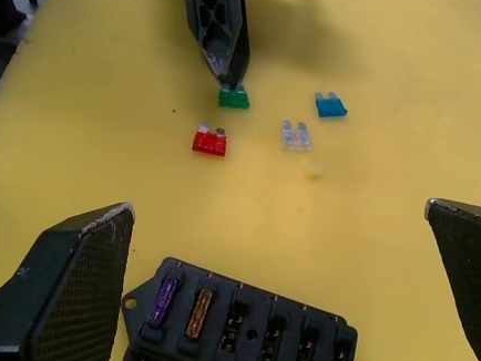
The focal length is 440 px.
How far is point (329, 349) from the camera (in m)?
0.177
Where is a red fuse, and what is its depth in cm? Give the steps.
Pixel: (206, 143)
Endpoints: (195, 136), (225, 144)
Size in the image = √((225 − 195)² + (144 − 136)²) = 31 px
True size ≈ 1.7 cm
Distance from the camera = focal length × true size ÷ size in the image = 440 × 1.7 ÷ 31 = 24.1 cm
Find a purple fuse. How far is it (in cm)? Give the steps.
Pixel: (170, 285)
Endpoints: (153, 327), (172, 278)
Size in the image = √((172 − 153)² + (327 − 278)²) = 53 px
True size ≈ 2.0 cm
Distance from the camera = focal length × true size ÷ size in the image = 440 × 2.0 ÷ 53 = 16.6 cm
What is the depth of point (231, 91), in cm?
25.2
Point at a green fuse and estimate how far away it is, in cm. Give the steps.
Pixel: (228, 99)
Endpoints: (218, 98), (247, 98)
Size in the image = 247 − 218 = 29 px
True size ≈ 1.7 cm
Distance from the camera = focal length × true size ÷ size in the image = 440 × 1.7 ÷ 29 = 25.8 cm
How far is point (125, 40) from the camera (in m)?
0.258
